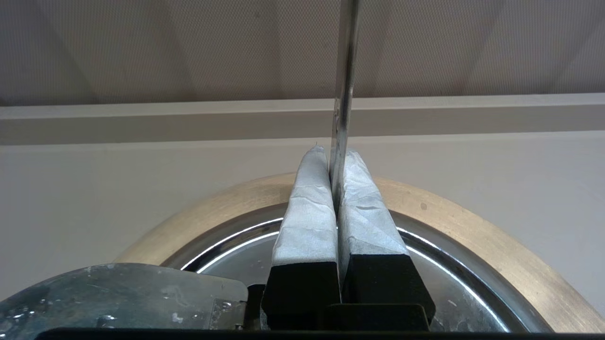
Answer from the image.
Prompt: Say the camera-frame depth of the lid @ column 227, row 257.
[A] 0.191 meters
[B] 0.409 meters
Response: A

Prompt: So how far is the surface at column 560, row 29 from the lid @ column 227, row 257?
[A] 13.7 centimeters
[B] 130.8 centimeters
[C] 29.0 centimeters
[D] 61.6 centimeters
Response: C

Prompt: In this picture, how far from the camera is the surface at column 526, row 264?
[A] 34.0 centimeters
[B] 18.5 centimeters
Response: B

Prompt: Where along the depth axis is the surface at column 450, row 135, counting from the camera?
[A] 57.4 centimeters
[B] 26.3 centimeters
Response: B

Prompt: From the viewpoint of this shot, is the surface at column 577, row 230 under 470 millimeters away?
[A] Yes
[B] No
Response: A

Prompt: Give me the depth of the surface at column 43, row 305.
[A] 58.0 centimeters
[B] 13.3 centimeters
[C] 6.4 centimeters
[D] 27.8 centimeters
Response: B

